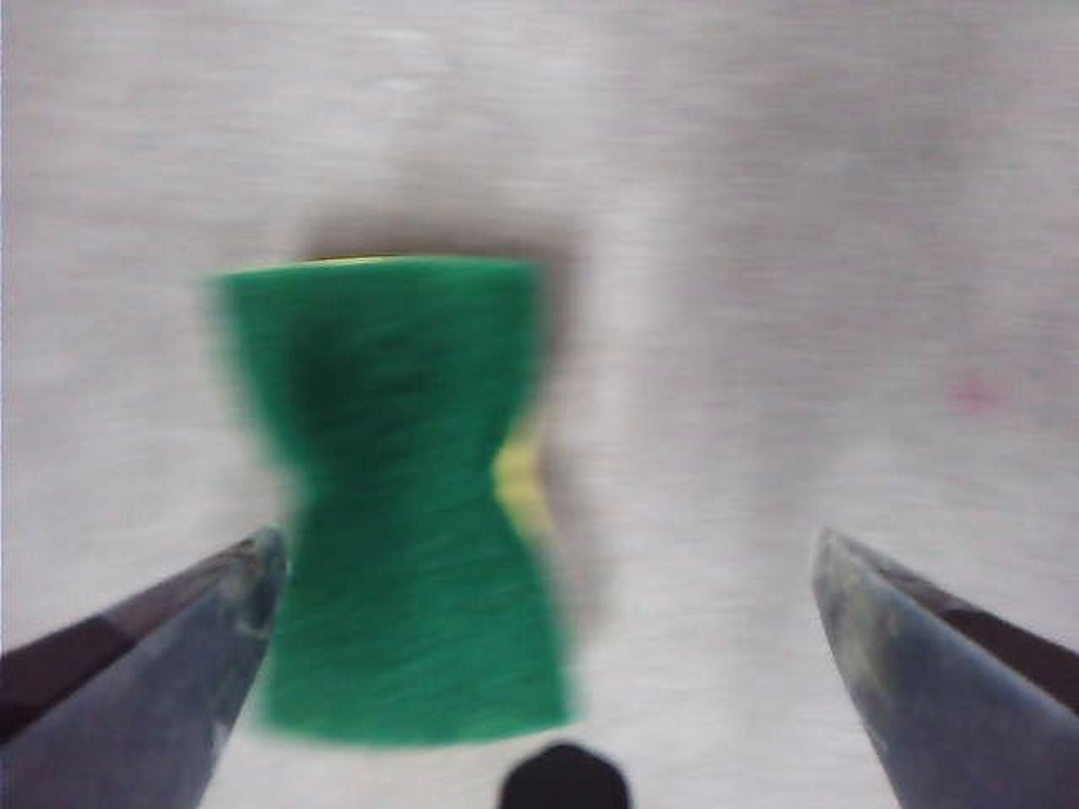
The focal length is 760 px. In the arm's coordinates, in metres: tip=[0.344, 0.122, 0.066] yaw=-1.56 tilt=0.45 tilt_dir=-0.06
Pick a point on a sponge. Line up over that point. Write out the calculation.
Sponge: at (388, 369)
Where the gripper would land: (542, 524)
Error right in the image ~ -0.032 m
Error up in the image ~ 0.034 m
Image right, in the arm's axes = (cos(yaw), sin(yaw)) = (cos(-1.56), sin(-1.56)) = (0.011, -1.000)
Image up, in the arm's axes = (-sin(yaw), cos(yaw)) = (1.000, 0.011)
Move = error right * image right + error up * image up = -0.032 * (0.011, -1.000) + 0.034 * (1.000, 0.011) = (0.034, 0.032) m
Goal = tip + move = (0.344, 0.122) + (0.034, 0.032) = (0.378, 0.154) m
Length of the move = sqrt(0.034**2 + 0.032**2) = 0.047 m
Lined up already (within 0.02 m)? 0.047 >= 0.02, so no
